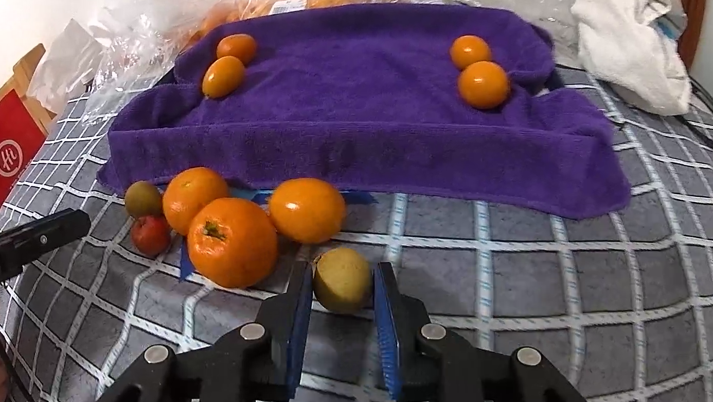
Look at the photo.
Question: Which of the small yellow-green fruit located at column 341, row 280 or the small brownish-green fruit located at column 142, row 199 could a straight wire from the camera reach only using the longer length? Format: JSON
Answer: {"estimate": "the small brownish-green fruit"}

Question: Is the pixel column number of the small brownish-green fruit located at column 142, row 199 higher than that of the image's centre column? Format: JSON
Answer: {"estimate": "no"}

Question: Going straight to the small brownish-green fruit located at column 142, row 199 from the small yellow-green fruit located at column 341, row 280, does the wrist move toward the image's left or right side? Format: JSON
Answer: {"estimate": "left"}

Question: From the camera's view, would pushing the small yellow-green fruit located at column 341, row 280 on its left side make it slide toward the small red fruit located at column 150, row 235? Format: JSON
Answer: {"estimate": "no"}

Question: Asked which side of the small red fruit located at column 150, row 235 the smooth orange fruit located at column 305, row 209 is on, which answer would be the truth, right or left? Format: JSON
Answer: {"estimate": "right"}

